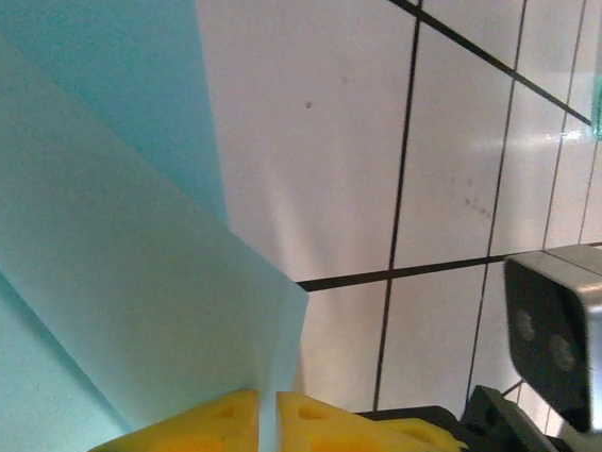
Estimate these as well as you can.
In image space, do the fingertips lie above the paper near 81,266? No.
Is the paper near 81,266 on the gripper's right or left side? Left.
